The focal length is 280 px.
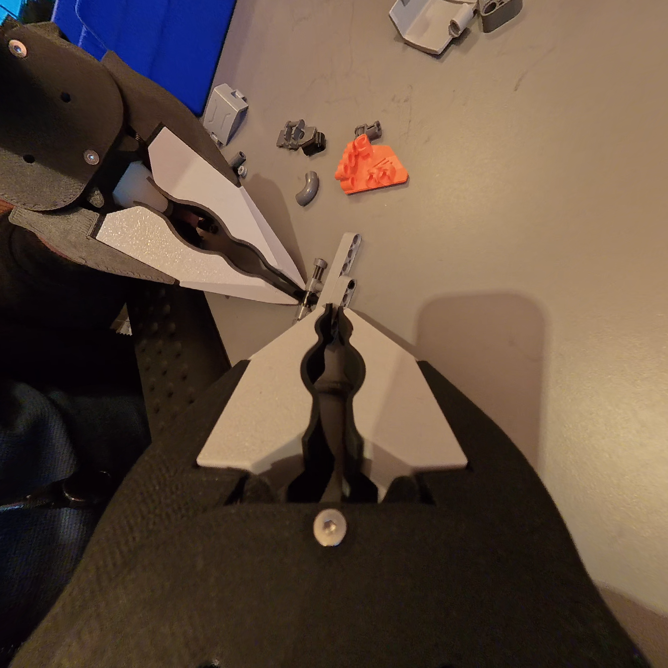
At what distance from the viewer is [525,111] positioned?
0.12 meters

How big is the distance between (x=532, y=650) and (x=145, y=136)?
202 mm

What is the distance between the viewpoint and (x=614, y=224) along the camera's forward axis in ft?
0.32

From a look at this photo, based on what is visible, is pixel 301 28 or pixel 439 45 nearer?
pixel 439 45

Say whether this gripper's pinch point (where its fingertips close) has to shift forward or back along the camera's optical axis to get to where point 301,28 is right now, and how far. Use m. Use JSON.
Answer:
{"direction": "forward", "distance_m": 0.065}

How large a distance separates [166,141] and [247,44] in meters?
0.22

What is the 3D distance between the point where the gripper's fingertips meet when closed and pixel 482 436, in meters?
0.10

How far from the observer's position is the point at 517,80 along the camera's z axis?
0.12 meters

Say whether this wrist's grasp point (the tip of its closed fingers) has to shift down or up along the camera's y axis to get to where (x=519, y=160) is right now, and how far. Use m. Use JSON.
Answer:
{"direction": "up", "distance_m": 0.058}

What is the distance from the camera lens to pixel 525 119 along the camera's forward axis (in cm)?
11.8

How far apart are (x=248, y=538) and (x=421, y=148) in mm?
173

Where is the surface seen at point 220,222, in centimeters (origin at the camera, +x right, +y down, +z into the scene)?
(-6.0, -5.9, 14.7)

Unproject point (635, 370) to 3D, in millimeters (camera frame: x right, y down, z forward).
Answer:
(97, 12, 90)

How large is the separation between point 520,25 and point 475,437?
177 mm

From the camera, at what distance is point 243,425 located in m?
0.07

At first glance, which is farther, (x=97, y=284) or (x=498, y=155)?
(x=97, y=284)

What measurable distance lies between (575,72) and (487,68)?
0.04m

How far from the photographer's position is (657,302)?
89 millimetres

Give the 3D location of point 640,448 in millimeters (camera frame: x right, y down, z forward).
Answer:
(95, 36, 87)

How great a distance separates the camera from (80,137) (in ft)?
0.40

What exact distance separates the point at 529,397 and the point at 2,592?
28.9 centimetres

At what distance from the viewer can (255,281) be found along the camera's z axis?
0.16 metres

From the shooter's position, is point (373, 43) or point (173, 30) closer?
point (373, 43)

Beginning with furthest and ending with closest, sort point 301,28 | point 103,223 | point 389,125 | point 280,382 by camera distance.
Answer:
point 301,28 → point 389,125 → point 103,223 → point 280,382

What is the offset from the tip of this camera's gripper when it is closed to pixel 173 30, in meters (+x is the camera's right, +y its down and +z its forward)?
(-0.146, -0.260, 0.101)

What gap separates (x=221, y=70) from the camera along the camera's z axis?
0.940 feet

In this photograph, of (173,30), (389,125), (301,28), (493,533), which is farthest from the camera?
(173,30)
